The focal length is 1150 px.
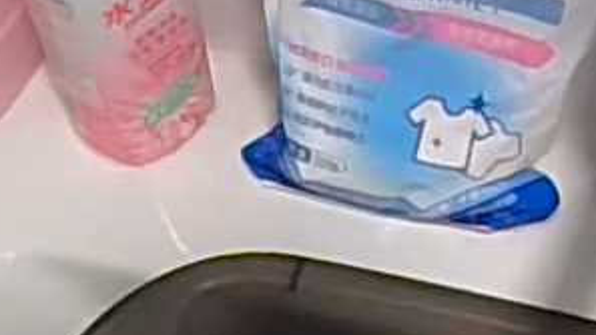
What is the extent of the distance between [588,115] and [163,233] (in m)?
0.242

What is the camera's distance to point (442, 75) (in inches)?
20.20

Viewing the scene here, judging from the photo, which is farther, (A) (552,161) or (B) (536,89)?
(A) (552,161)

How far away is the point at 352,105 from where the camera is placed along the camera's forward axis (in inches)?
20.93

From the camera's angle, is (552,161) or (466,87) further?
(552,161)

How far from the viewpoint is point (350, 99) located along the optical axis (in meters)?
0.531

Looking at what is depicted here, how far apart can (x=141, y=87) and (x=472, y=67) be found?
0.160 metres

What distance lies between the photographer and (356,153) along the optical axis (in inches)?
21.16

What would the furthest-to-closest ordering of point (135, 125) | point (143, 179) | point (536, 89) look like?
point (143, 179) > point (135, 125) > point (536, 89)

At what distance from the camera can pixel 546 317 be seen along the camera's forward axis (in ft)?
1.667

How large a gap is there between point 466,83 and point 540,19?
0.045 meters

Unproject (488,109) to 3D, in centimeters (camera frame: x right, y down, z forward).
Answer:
(8.5, -2.6, 51.0)

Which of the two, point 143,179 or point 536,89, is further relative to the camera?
point 143,179

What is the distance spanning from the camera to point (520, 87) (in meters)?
0.502

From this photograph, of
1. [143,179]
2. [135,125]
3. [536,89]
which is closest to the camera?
[536,89]

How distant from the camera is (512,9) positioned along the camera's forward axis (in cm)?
49.4

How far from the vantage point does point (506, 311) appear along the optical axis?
0.514 m

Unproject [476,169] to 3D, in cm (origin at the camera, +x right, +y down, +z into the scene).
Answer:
(8.2, 0.1, 52.7)

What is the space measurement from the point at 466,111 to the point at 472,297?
8.6 centimetres

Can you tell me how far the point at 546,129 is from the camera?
1.712ft

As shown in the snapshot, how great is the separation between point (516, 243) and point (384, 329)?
0.077 meters

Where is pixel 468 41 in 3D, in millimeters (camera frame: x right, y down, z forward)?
(75, -56, 506)

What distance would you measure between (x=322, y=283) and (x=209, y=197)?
137 mm
